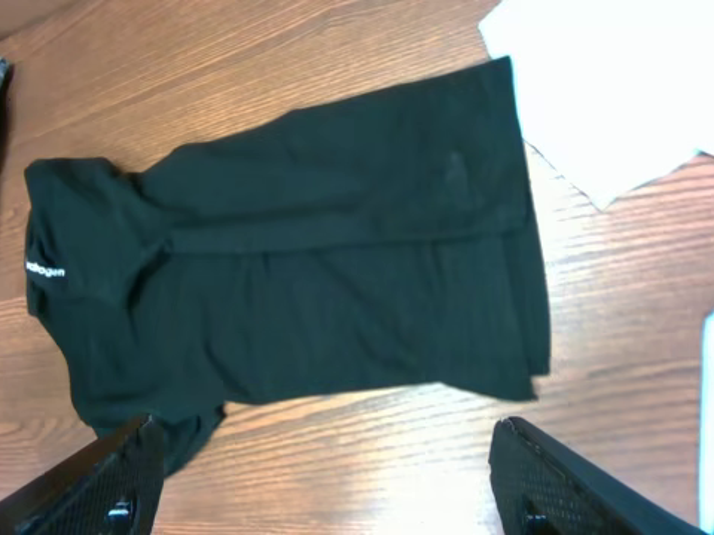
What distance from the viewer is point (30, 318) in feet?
1.972

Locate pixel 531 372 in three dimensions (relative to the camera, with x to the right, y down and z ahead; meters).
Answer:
(0.145, 0.087, 0.411)

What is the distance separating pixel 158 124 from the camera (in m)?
0.557

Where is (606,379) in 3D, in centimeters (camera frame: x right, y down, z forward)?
(19.7, 8.9, 39.5)

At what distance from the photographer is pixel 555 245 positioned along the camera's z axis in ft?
1.356

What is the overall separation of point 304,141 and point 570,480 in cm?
46.0

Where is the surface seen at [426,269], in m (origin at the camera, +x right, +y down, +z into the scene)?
(0.062, 0.002, 0.445)

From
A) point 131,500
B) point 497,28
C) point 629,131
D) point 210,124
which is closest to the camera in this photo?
point 131,500

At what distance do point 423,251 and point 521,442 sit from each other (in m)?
0.367

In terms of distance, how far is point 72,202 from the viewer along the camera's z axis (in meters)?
0.514

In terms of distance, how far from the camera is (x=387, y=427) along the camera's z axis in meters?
0.448

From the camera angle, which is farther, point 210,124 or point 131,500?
point 210,124

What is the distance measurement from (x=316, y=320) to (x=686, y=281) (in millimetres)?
307

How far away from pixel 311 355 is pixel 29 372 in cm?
40.4

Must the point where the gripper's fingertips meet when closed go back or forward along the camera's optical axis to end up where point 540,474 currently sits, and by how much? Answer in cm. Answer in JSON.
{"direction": "back", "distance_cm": 1.9}

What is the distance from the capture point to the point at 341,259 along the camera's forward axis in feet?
1.542

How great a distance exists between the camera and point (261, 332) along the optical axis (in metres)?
0.488

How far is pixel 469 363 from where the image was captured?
0.424 m

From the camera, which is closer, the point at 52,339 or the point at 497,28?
the point at 497,28

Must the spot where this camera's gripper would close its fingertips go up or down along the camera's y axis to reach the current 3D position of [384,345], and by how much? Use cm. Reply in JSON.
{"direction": "down", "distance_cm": 3.7}

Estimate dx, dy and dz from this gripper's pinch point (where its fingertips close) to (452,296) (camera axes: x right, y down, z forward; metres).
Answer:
(0.091, -0.009, 0.340)

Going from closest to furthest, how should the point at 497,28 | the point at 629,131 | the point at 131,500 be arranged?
1. the point at 131,500
2. the point at 629,131
3. the point at 497,28

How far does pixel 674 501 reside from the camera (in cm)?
37.5

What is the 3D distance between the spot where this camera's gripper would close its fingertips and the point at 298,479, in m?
0.419

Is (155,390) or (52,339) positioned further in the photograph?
(52,339)

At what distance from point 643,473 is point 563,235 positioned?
0.193 metres

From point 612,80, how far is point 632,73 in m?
0.015
